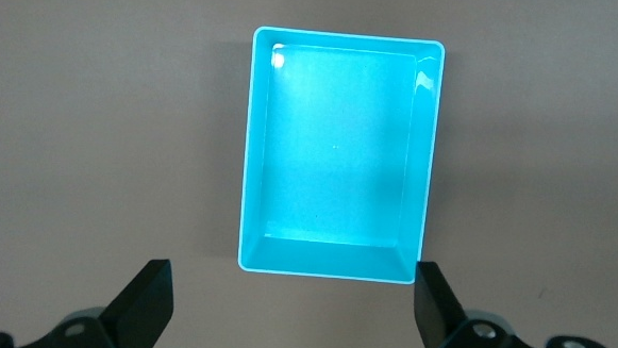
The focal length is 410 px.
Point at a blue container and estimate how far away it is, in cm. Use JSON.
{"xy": [343, 113], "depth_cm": 62.7}
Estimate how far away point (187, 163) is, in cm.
63.5
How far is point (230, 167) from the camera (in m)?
0.636
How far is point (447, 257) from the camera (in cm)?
65.0
